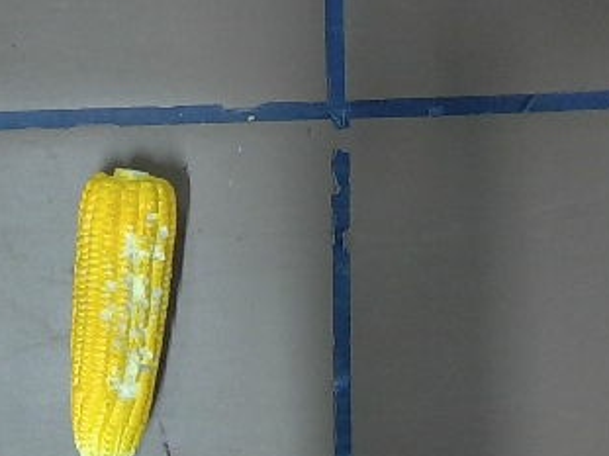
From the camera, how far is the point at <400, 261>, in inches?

It's roughly 20.3 inches from the lens.

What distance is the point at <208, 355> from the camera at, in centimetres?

Around 51.8 centimetres.

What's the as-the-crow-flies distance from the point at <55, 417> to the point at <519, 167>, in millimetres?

I get 300 millimetres.

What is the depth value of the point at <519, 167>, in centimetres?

Close to 51.1 centimetres.

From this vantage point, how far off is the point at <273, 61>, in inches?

The camera is 19.4 inches from the point at <273, 61>.

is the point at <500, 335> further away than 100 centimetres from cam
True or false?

False

